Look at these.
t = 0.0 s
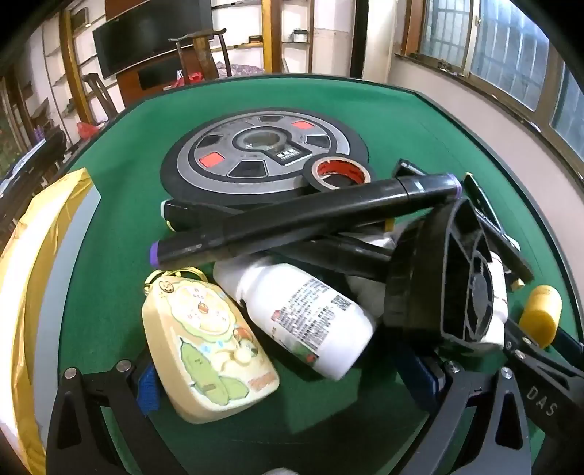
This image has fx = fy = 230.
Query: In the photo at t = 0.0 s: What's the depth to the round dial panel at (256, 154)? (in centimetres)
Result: 21.3
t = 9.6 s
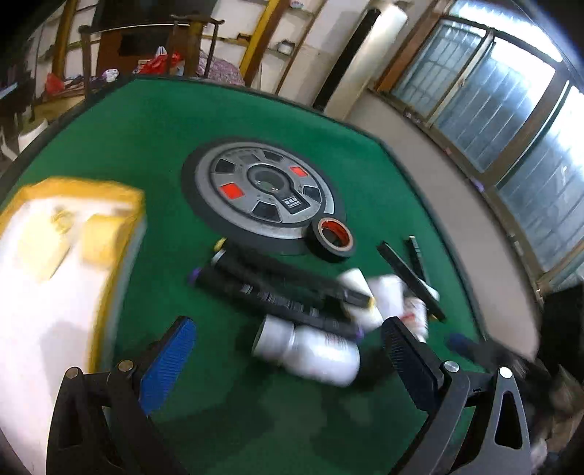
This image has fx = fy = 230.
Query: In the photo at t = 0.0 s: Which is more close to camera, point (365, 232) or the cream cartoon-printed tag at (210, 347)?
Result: cream cartoon-printed tag at (210, 347)
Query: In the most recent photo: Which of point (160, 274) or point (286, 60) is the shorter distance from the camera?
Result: point (160, 274)
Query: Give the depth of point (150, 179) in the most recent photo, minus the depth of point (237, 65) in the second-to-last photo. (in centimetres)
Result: -114.1
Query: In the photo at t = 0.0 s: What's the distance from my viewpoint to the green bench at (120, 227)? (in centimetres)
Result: 16.1
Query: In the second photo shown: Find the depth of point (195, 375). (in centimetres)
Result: 13.6
